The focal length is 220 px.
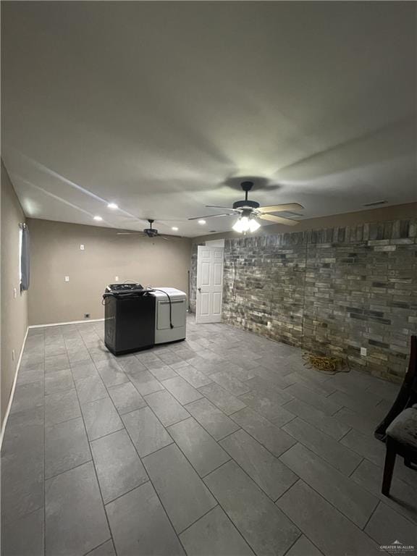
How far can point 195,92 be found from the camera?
3.89ft

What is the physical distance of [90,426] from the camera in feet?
6.73

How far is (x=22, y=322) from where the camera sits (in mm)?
3754

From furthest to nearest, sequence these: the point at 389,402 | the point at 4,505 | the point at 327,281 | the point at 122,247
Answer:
the point at 122,247, the point at 327,281, the point at 389,402, the point at 4,505

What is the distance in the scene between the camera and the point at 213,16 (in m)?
0.81

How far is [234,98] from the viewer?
1.22 meters

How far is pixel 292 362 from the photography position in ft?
11.6

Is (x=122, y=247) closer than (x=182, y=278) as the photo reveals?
Yes

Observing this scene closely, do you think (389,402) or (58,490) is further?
(389,402)

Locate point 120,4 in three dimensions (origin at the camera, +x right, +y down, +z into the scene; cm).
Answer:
(-31, -98, 78)

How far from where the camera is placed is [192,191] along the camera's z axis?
2.74 m

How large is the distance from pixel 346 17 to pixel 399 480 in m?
2.77

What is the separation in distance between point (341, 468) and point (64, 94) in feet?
10.4

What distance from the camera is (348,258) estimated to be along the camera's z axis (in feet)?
11.2

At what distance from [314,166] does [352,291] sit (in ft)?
7.39

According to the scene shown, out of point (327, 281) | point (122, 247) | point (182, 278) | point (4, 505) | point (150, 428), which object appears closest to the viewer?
point (4, 505)

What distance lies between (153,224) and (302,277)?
352 centimetres

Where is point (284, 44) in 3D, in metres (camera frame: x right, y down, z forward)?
(0.32, -0.98, 0.91)

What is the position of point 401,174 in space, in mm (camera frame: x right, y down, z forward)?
(1810, -975, 2045)

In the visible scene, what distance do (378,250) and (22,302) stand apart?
5696 mm

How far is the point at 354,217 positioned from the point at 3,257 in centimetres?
452

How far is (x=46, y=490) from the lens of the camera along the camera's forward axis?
4.81ft

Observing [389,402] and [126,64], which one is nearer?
[126,64]
